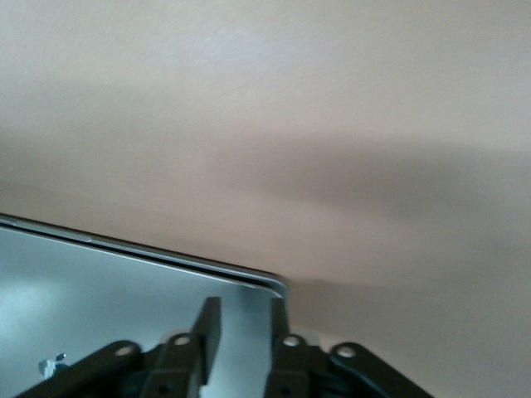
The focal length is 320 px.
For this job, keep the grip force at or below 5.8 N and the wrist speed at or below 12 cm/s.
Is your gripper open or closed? It is open.
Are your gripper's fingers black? Yes, they are black.
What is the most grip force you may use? 5.8 N
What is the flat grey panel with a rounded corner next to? It is next to a plain beige surface.
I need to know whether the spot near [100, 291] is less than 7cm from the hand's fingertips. No
